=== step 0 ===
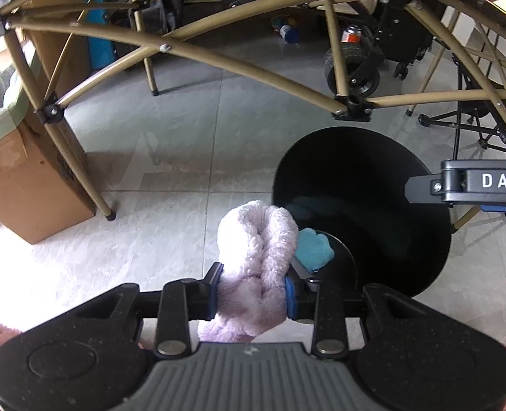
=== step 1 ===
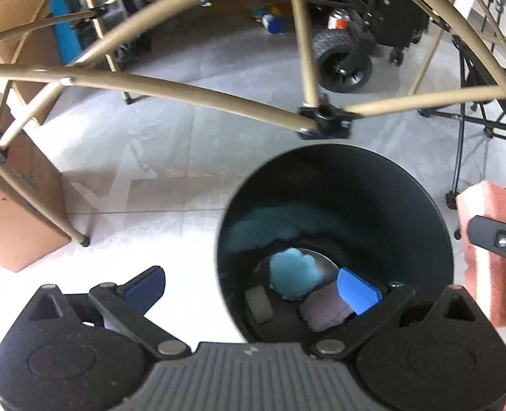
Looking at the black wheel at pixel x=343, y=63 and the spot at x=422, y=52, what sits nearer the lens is the black wheel at pixel x=343, y=63.
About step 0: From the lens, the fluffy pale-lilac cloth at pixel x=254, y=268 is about 0.129 meters away.
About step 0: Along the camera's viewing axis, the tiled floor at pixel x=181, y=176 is 0.600 meters out.
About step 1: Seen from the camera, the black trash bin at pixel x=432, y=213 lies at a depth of 0.226 meters.
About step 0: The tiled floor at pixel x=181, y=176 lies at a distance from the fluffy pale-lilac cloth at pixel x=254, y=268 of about 0.507 meters.
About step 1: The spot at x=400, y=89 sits 0.724 meters from the camera.
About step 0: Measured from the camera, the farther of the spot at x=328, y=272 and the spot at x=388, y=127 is the spot at x=388, y=127.
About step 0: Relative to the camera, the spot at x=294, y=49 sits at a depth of 0.914 meters.
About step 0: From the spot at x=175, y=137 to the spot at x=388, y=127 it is 0.615 meters.
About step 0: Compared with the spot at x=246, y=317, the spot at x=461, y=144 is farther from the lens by 0.611 meters.
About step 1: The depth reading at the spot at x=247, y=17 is 0.928 meters.
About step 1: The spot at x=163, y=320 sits 0.428 meters from the camera.
